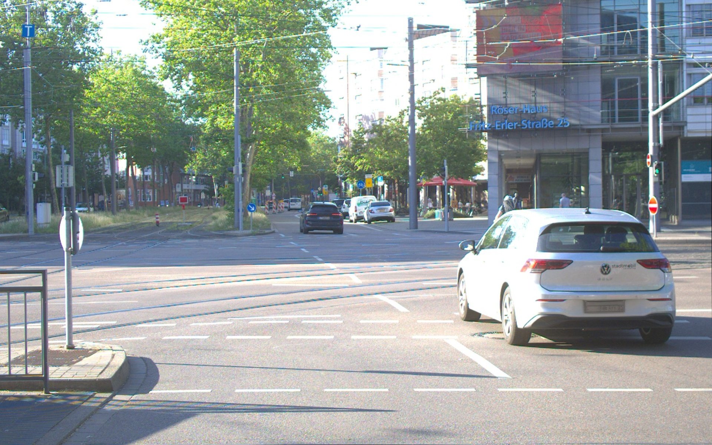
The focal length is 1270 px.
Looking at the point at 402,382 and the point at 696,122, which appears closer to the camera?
the point at 402,382

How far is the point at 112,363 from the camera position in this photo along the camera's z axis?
11.1m

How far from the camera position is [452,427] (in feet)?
28.2

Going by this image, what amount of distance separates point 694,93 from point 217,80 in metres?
24.2

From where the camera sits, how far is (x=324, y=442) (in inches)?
323

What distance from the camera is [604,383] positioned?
1089 centimetres

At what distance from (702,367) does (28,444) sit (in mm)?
6581

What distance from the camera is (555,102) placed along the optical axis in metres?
63.5

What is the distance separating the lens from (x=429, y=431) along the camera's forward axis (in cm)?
850

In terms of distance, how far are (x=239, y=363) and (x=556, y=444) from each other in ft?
14.8

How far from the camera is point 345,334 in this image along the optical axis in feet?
48.3

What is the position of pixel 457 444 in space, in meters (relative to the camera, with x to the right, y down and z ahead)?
(0.66, 1.43, 8.10)

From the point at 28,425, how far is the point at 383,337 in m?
6.36

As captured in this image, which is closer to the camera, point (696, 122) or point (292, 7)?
point (696, 122)

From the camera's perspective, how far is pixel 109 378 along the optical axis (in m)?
10.3

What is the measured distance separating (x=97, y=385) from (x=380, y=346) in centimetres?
408

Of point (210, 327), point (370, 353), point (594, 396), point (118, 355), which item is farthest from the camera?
point (210, 327)

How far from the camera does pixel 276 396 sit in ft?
32.9

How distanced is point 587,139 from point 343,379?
5352 centimetres

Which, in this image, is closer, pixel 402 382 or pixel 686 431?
pixel 686 431

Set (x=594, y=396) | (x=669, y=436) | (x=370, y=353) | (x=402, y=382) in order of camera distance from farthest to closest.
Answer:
(x=370, y=353) > (x=402, y=382) > (x=594, y=396) > (x=669, y=436)

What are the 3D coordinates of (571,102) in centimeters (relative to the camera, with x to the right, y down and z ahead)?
(1085, -570, 6328)

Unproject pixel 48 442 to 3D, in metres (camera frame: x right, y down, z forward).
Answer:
(-1.94, 1.42, 8.06)
